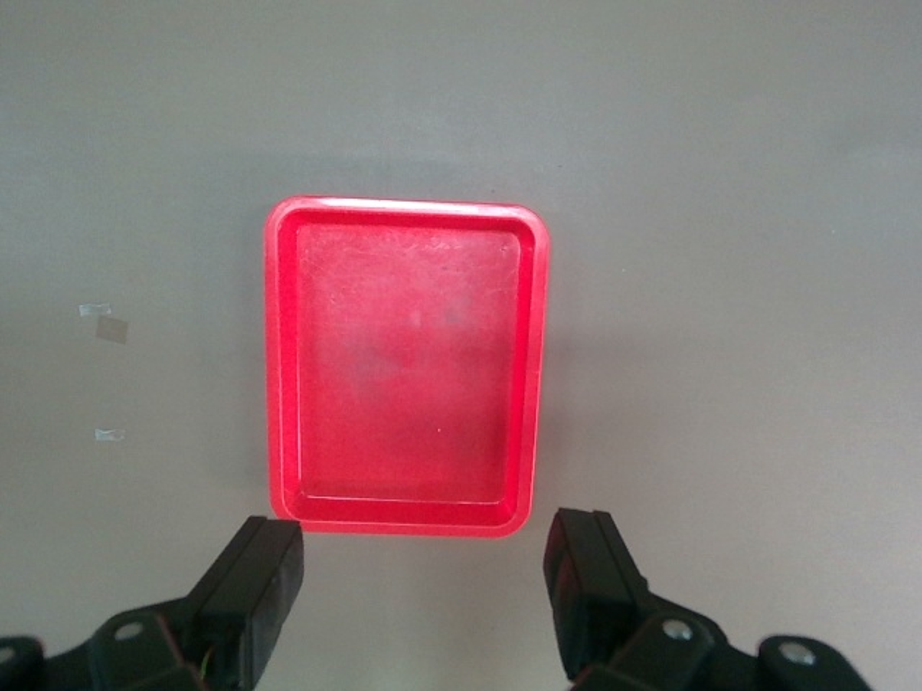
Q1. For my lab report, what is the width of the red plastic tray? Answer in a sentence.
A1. I'd put it at 26.2 cm.

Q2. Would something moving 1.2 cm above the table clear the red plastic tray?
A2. No.

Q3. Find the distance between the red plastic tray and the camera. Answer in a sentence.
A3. It's about 55.9 cm away.

